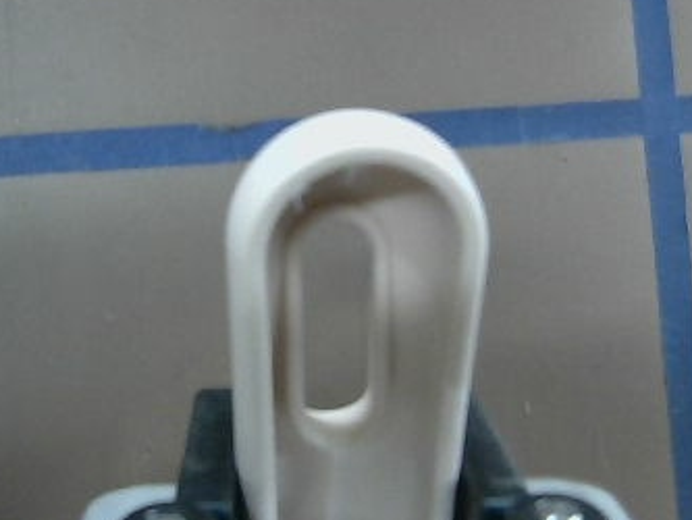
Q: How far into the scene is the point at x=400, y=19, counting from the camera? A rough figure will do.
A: Estimated at 0.24 metres.
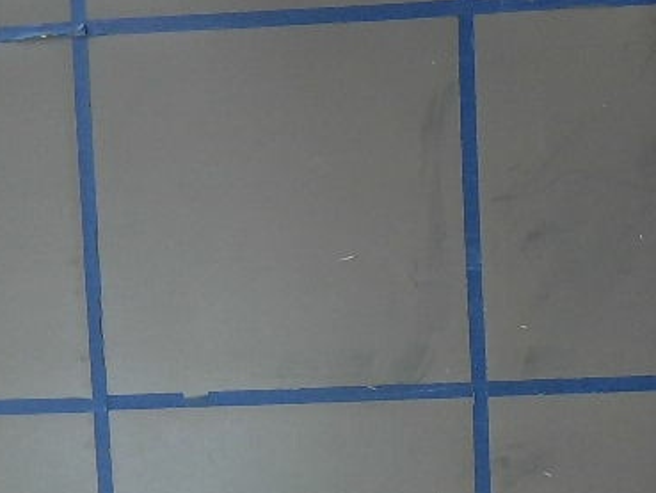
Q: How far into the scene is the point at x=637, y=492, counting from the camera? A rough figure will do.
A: Estimated at 0.50 metres.
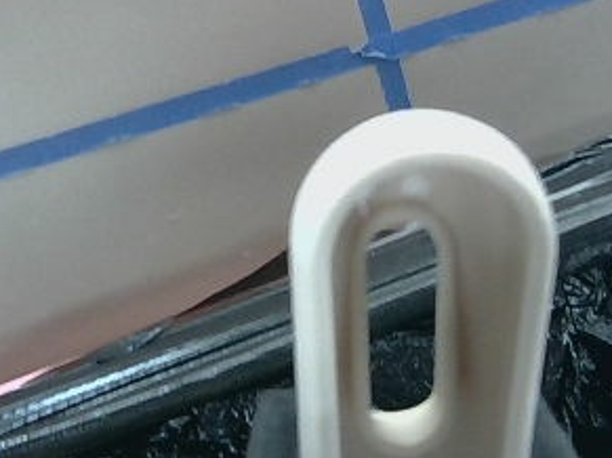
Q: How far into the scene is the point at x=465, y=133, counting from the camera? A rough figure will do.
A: Estimated at 0.12 metres.
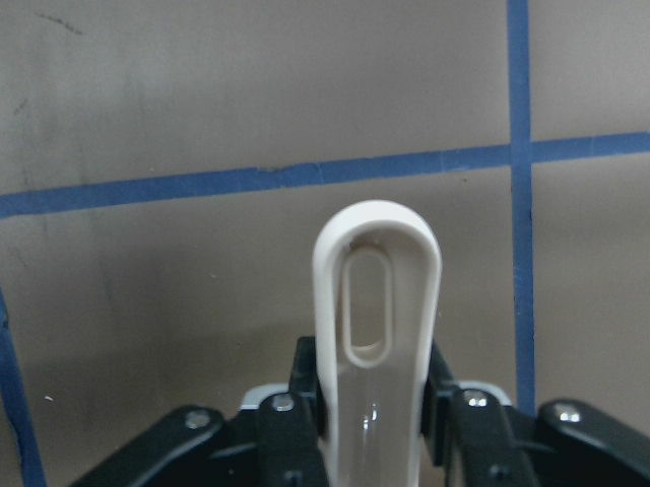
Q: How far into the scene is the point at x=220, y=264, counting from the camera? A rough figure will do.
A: Estimated at 0.21 metres.
